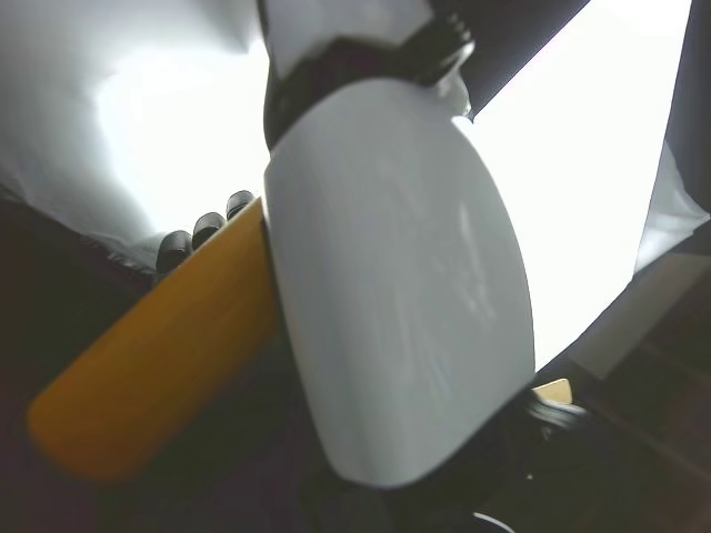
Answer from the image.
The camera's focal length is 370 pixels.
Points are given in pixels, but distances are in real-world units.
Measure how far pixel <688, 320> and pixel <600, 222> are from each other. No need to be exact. approx. 206 cm
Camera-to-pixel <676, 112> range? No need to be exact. approx. 47 cm
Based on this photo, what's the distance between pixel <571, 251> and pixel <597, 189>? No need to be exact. approx. 9 cm
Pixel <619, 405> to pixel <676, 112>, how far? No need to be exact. approx. 200 cm
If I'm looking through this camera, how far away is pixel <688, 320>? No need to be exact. approx. 197 cm
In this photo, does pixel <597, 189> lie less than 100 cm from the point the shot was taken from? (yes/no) yes
